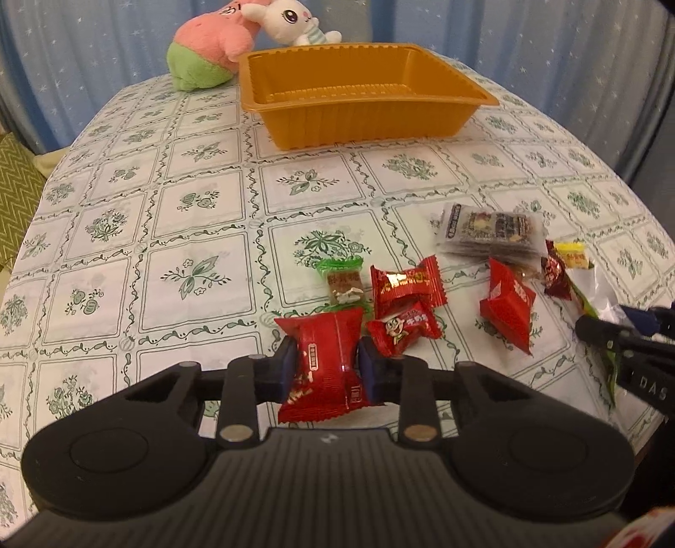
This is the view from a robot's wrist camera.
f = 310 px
[request] What is the distance between the camera and the tablecloth located at (x=202, y=235)? Report lengths in centimeters. Answer in JSON.
[reply] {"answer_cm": 23.5}
[request] Depth estimate for the empty orange tray located at (x=359, y=122), please. Report lengths in centimeters. Answer in JSON.
[reply] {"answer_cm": 28.6}
[request] How far from the camera would you say the spot at pixel (x=434, y=524) is? Report lengths in centimeters. Answer in JSON.
[reply] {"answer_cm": 3.5}
[request] Estimate the distance that separates the big red snack packet located at (x=322, y=362) and the empty orange tray located at (x=359, y=122). Report lengths in centimeters. Answer in JSON.
[reply] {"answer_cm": 24.0}
[request] What's the range from the camera to the big red snack packet located at (x=322, y=362)? Report lengths in centimeters. Answer in JSON.
[reply] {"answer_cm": 13.5}
[request] Range to the spot at pixel (x=383, y=73)? Report lengths in centimeters. Answer in JSON.
[reply] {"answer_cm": 40.6}
